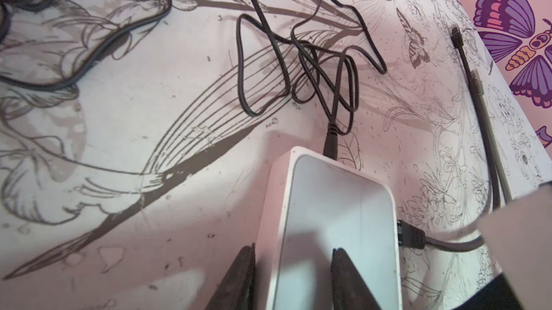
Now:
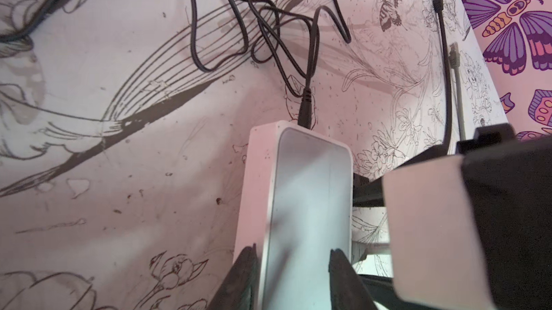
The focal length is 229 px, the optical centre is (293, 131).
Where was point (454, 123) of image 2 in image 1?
[500, 162]
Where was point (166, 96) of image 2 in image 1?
[209, 143]
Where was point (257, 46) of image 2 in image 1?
[298, 86]
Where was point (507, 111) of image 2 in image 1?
[545, 146]
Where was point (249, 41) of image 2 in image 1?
[290, 82]
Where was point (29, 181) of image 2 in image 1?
[57, 252]
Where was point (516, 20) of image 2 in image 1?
[541, 53]
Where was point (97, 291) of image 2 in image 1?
out of view
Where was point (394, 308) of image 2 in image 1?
out of view
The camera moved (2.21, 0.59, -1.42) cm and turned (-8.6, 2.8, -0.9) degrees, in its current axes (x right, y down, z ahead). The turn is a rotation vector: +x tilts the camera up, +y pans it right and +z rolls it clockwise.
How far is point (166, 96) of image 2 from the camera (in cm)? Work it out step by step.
In image 1: (209, 143)
Lens distortion: small
Without the rotation = (209, 143) rotated by (8.6, -2.8, 0.9) degrees = (196, 107)
Parallax in x = 196 - 166 = 30 px
Pixels from centre = 196 - 293 = -97 px
Depth = (focal length × move right - pixels from centre × move ahead) / parallax = (229 × 2.21 - (-97) × (-1.42)) / 30 = (506.09 - 137.74) / 30 = 368.35 / 30 = 12.3 cm
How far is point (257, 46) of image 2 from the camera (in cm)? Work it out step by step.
In image 1: (298, 86)
Lens distortion: small
Without the rotation = (298, 86) rotated by (8.6, -2.8, 0.9) degrees = (288, 49)
Parallax in x = 288 - 257 = 31 px
Pixels from centre = 288 - 293 = -5 px
Depth = (focal length × move right - pixels from centre × move ahead) / parallax = (229 × 2.21 - (-5) × (-1.42)) / 31 = (506.09 - 7.1) / 31 = 498.99 / 31 = 16.1 cm
